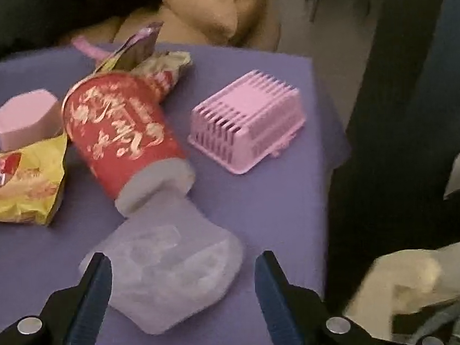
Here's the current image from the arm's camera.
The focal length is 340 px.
Prompt: To put the red paper cup at the image centre by sliding the object itself, should it move left or right?
Response: right

Prompt: Suppose the left side of the image were blacked out. Would the part of the smooth pink hexagonal box at column 23, row 120 be hidden?
Response: yes

